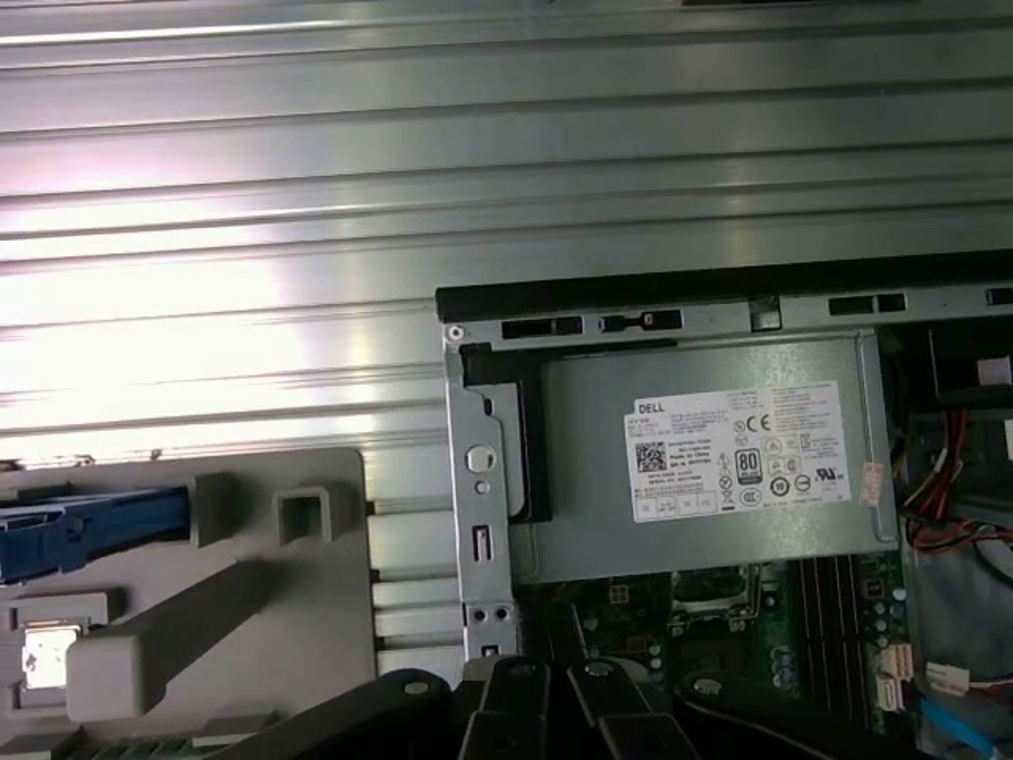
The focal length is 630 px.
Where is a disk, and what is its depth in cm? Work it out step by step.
Pixel: (87, 534)
Opposite edges: (87, 494), (98, 558)
Apparent size = sqrt((98 - 87)**2 + (558 - 494)**2) = 65 px
True size ~ 2.7 cm
Depth = focal length * true size / apparent size = 630 * 2.7 / 65 = 26.2 cm
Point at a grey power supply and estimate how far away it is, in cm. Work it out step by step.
Pixel: (713, 459)
Opposite edges: (548, 470), (886, 437)
Apparent size = sqrt((886 - 548)**2 + (470 - 437)**2) = 340 px
True size ~ 12.1 cm
Depth = focal length * true size / apparent size = 630 * 12.1 / 340 = 22.4 cm
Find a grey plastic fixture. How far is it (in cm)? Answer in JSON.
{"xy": [325, 664], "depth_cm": 36.0}
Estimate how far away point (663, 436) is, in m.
0.218
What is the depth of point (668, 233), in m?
0.384
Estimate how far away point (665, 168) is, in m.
0.386
